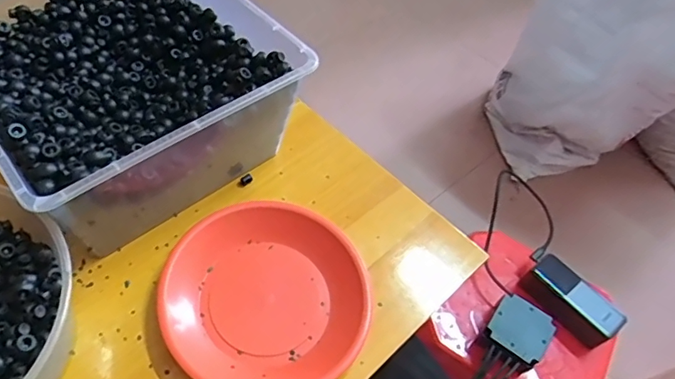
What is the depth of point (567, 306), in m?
0.70
